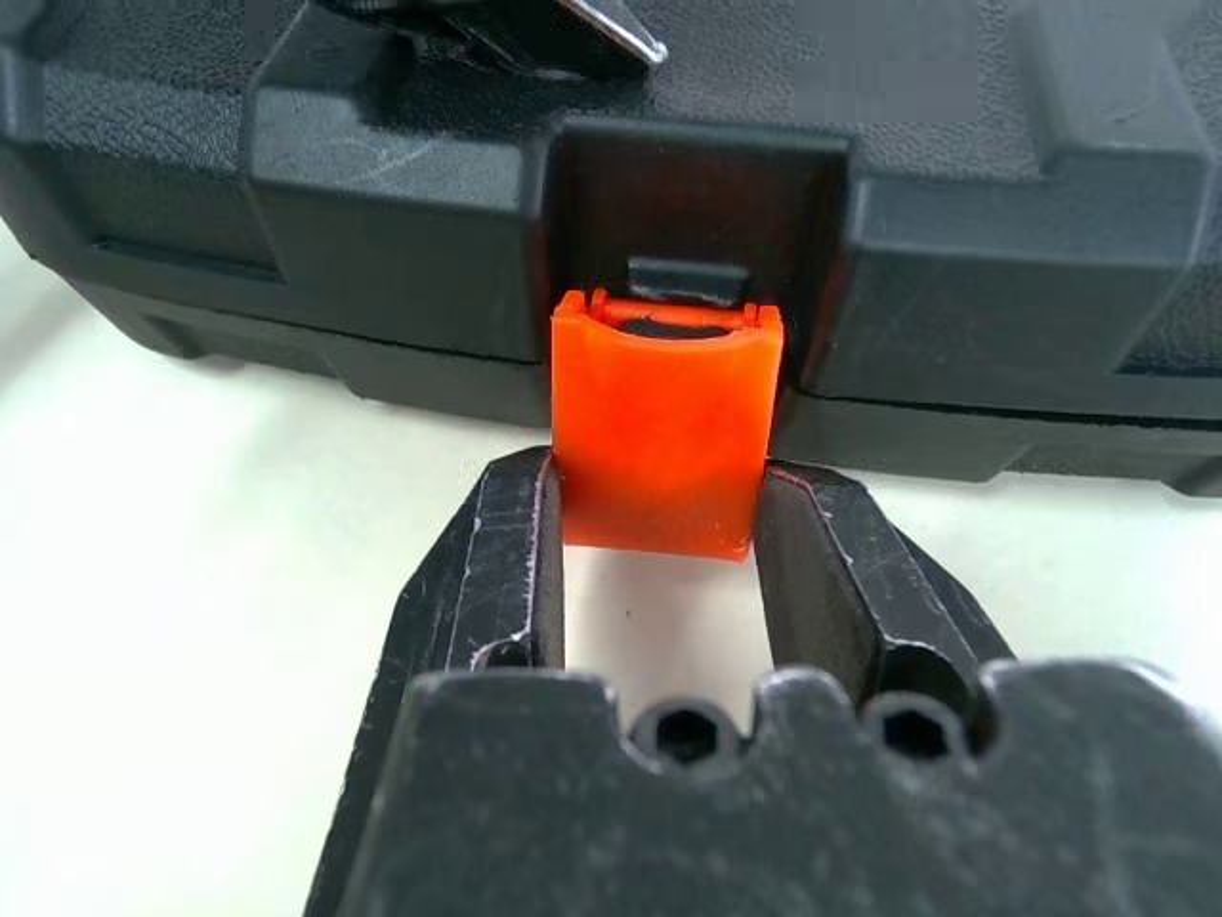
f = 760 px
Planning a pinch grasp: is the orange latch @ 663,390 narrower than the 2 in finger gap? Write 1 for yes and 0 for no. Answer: 1
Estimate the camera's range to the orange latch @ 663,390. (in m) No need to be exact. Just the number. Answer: 0.09
